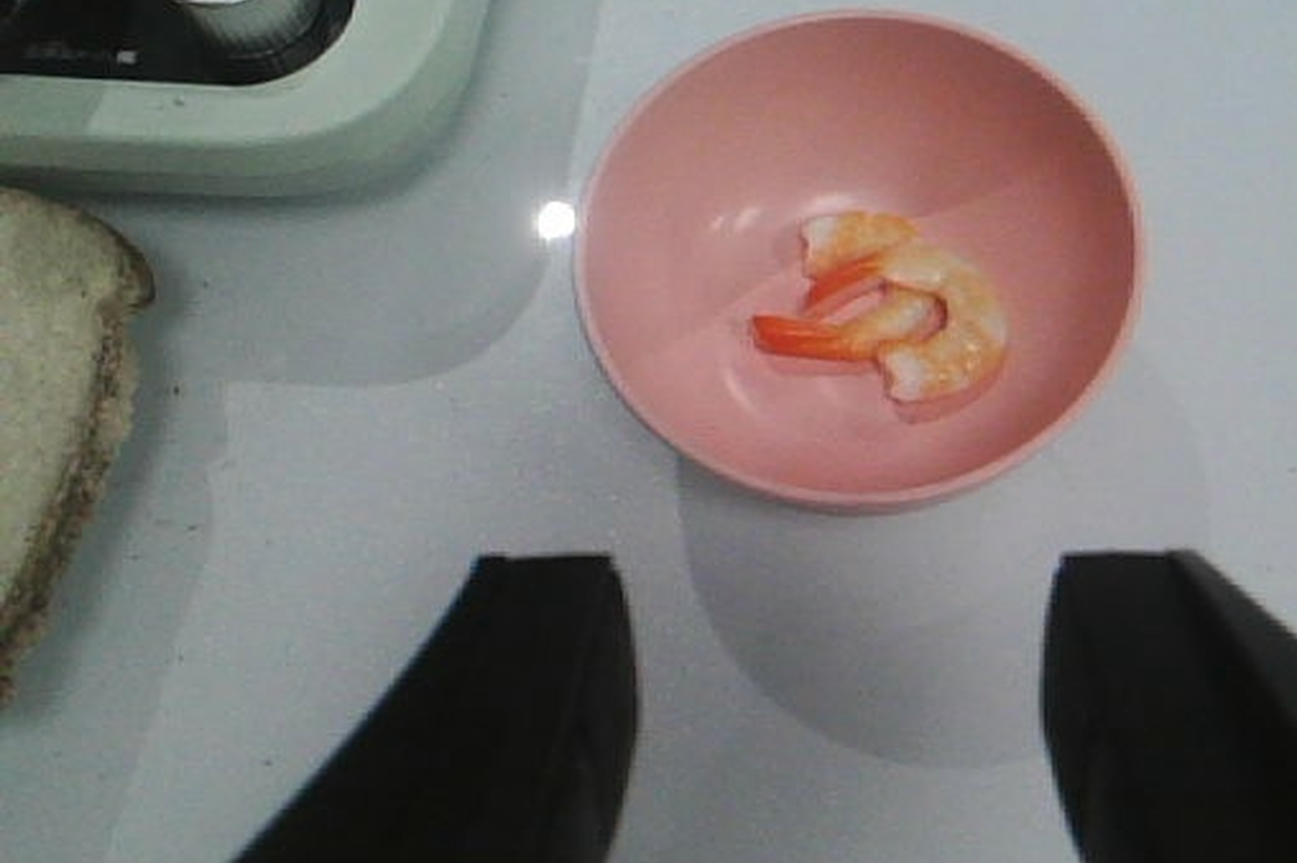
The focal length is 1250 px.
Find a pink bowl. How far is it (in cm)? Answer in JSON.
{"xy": [882, 111], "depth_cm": 34.1}
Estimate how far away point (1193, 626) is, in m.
0.100
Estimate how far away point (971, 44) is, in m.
0.326
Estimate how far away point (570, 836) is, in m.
0.087
